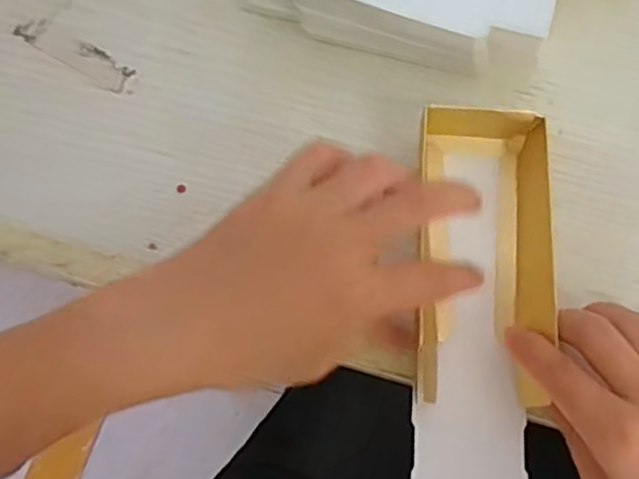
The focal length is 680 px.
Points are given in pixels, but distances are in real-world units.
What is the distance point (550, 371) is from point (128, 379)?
165 mm

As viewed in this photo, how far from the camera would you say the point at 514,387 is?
12.00 inches

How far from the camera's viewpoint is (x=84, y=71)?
38.2cm

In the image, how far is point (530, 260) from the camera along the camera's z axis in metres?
0.309

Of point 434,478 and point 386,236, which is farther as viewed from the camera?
point 434,478

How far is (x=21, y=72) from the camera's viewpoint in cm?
37.9

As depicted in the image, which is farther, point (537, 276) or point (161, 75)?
point (161, 75)

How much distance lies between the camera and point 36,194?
0.367 m

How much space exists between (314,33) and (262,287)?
0.524ft

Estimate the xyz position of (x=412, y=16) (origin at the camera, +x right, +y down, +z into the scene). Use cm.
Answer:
(4.6, -10.8, 32.6)

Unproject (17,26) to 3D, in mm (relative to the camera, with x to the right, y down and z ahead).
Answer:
(-156, -112, 390)

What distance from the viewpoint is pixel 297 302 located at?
0.855 feet

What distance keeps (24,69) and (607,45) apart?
12.08 inches

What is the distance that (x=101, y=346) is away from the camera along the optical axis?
269 millimetres

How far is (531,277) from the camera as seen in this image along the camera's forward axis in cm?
30.7

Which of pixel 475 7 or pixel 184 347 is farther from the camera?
pixel 475 7

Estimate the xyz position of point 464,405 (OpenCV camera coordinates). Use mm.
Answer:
(68, 77, 306)

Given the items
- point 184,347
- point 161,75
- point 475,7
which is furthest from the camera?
point 161,75

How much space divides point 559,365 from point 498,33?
0.164 m

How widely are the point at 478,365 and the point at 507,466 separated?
47 mm

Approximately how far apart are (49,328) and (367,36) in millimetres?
198

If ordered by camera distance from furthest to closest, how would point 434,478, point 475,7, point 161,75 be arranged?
point 161,75
point 475,7
point 434,478

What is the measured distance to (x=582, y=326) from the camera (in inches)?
10.76
